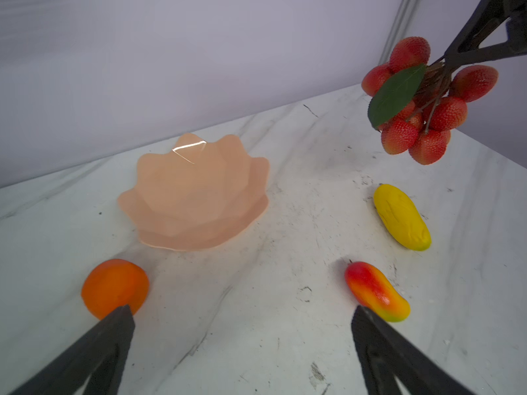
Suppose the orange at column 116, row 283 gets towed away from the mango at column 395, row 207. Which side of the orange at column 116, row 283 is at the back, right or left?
right
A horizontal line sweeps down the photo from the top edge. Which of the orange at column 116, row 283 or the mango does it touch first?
the mango
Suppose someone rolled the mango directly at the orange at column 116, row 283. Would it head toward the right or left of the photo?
left
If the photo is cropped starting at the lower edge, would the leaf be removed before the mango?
no
